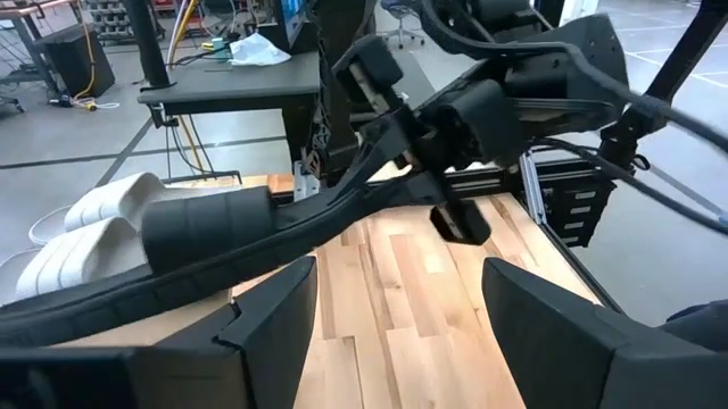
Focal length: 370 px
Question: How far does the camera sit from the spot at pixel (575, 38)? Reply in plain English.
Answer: The distance from the camera to the spot at pixel (575, 38) is 0.253 m.

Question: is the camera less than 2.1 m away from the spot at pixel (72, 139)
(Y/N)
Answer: N.

